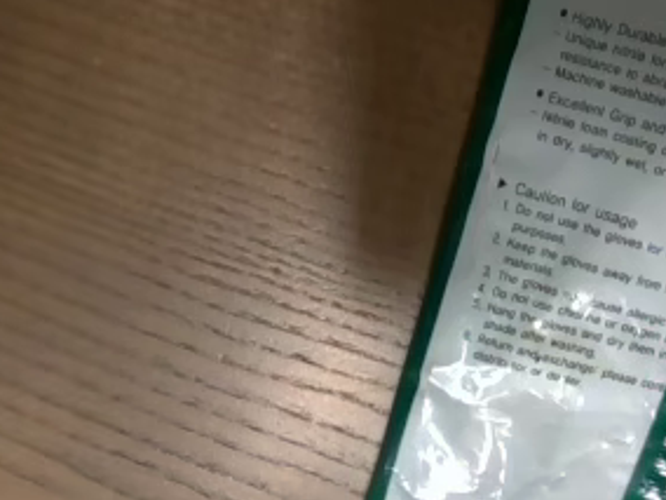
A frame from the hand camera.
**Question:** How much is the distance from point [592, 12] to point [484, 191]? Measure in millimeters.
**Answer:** 38 millimeters

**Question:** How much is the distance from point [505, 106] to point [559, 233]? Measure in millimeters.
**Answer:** 27 millimeters

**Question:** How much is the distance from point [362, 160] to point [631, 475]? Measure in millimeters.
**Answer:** 87 millimeters

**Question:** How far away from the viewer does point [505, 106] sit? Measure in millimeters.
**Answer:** 145 millimeters

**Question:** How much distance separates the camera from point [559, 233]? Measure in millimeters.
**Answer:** 146 millimeters

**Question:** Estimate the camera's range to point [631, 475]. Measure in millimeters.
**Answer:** 151 millimeters

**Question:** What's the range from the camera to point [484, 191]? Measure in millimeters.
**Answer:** 149 millimeters

